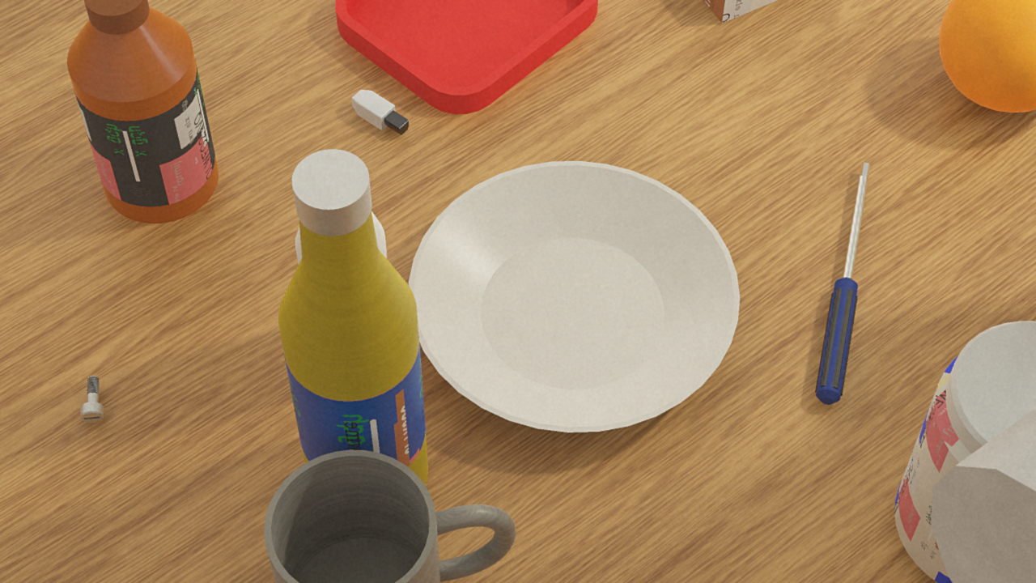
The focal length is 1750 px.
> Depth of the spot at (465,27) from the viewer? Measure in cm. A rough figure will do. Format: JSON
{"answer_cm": 104}
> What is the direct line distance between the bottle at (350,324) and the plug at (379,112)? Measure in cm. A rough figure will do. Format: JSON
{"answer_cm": 29}
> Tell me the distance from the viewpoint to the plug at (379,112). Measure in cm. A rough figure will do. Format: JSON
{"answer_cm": 99}
